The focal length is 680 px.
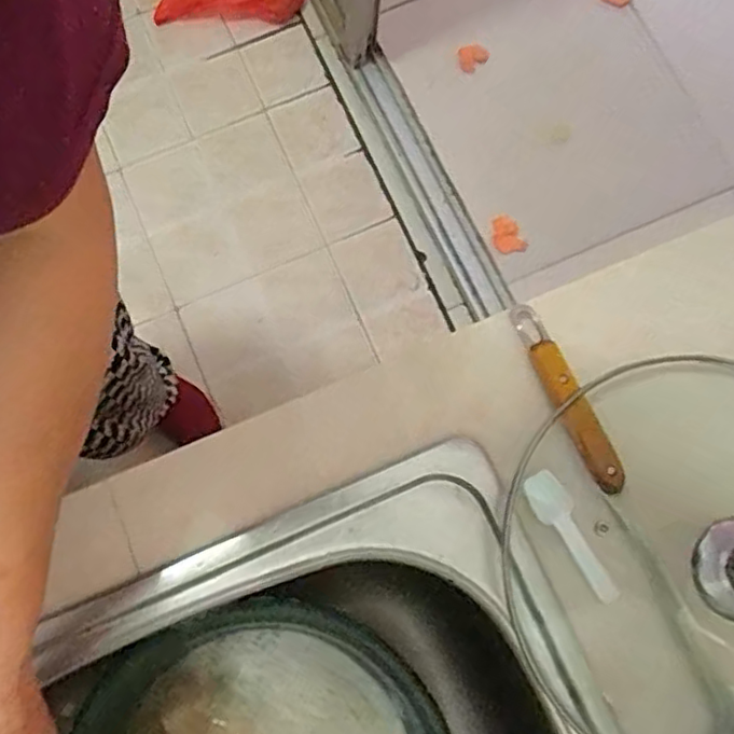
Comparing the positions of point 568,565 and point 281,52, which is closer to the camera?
point 568,565

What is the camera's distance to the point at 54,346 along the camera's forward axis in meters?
0.300

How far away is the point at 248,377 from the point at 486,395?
30.94 inches

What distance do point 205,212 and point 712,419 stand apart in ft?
3.540

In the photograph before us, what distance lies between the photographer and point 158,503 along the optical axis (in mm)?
452

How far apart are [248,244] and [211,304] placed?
15.8 centimetres

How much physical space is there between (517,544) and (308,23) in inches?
48.07

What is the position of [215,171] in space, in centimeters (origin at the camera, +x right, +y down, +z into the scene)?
(-30.2, -38.7, 133.3)

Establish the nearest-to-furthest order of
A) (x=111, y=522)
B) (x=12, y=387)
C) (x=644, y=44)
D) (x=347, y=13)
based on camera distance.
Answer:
(x=12, y=387) → (x=111, y=522) → (x=347, y=13) → (x=644, y=44)

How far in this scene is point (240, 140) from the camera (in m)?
1.325

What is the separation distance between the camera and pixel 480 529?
45.7 cm

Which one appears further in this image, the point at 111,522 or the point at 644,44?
the point at 644,44

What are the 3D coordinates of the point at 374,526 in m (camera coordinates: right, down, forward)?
(0.005, 0.105, 0.454)

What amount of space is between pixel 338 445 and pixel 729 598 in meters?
0.252

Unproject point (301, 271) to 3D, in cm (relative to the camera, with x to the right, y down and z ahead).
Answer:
(-12.7, -18.5, 131.0)

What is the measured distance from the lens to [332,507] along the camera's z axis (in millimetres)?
459

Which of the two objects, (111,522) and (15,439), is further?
(111,522)

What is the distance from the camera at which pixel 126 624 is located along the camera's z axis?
16.99 inches

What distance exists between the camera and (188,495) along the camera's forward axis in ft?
1.495

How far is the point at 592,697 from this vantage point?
0.435 m

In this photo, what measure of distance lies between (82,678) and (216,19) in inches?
47.86

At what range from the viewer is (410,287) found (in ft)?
4.176

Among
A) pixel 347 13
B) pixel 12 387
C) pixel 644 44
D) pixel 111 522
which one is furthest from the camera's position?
pixel 644 44
